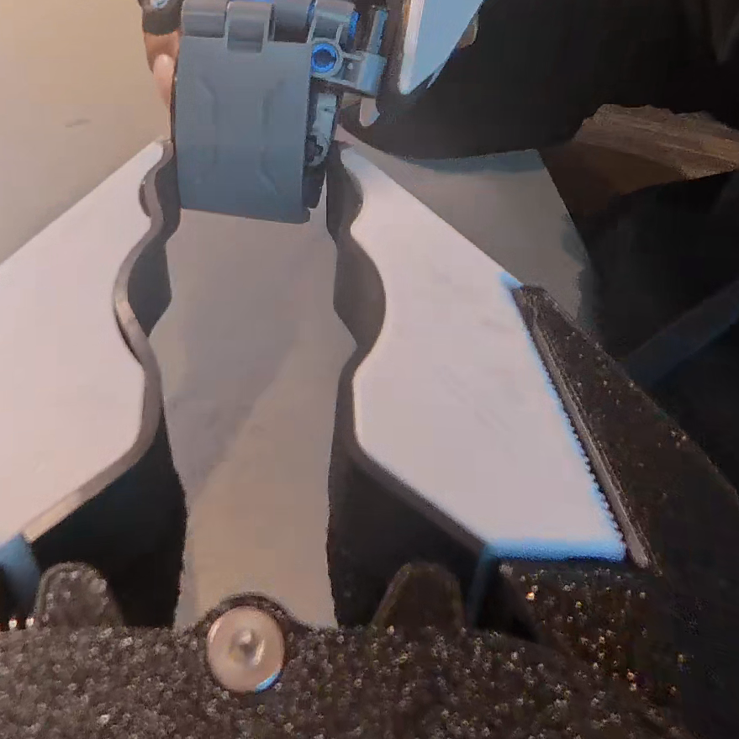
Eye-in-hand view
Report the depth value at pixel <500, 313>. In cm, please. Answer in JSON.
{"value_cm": 9.5}

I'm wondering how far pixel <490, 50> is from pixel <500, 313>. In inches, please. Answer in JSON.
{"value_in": 11.2}

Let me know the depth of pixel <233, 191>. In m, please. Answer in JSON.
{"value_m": 0.121}

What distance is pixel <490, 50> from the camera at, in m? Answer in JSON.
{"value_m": 0.330}

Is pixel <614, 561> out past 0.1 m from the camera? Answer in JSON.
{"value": false}

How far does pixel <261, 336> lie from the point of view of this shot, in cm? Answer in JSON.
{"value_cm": 24.7}

